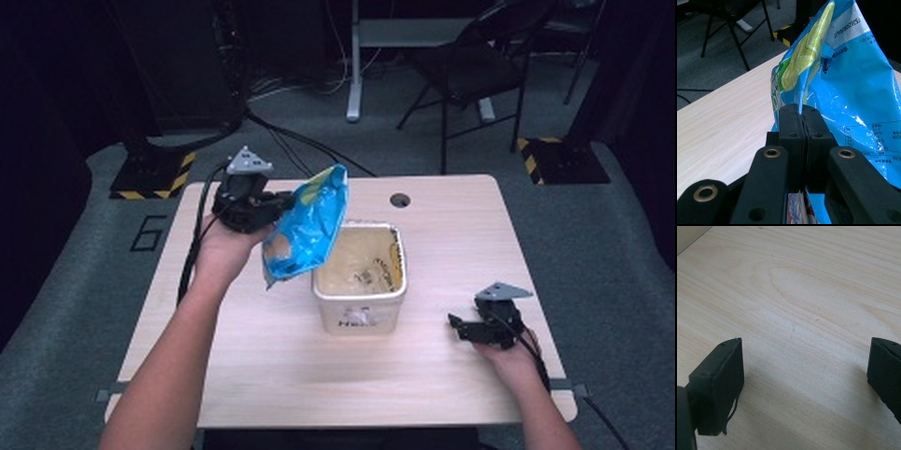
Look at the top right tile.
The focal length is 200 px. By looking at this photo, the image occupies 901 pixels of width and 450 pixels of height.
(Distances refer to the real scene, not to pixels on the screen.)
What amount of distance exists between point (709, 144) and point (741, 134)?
0.068 meters

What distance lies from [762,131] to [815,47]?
0.338 m

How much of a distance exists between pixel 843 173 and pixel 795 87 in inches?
2.40

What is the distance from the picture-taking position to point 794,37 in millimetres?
1687

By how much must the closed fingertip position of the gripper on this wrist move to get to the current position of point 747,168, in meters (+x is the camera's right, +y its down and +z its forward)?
(-0.083, 0.098, 0.262)

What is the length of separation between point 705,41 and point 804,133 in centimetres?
159.4

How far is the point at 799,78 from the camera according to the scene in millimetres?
107

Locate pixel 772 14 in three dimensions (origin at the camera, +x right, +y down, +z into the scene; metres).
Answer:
(-0.169, -1.001, 2.068)

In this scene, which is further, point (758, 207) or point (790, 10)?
point (790, 10)

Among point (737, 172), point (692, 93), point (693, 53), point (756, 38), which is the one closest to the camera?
point (737, 172)

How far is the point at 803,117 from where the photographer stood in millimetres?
98

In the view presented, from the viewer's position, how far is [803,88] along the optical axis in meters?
0.105

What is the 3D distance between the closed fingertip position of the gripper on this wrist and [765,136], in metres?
0.312

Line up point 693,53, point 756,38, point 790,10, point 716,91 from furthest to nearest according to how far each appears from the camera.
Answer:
point 790,10, point 756,38, point 693,53, point 716,91

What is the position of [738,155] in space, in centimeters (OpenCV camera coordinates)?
(-10.0, 8.5, 39.3)

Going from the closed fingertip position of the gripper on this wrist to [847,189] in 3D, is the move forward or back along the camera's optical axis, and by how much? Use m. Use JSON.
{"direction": "back", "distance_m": 0.054}

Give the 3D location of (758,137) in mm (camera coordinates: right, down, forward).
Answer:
(-63, 53, 417)

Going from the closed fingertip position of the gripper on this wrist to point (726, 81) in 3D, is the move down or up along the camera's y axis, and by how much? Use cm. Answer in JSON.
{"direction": "up", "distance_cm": 22.4}

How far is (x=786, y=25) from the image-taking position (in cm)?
192.9

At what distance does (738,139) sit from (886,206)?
38.7 cm

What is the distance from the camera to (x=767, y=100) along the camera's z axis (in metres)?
0.480

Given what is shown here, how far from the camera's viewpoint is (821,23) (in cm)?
10.6

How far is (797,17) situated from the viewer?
1625 mm

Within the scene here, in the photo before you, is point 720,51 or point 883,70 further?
point 720,51

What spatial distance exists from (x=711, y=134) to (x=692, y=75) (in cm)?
122.9

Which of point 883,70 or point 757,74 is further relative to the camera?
point 757,74

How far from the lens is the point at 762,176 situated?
0.060 metres
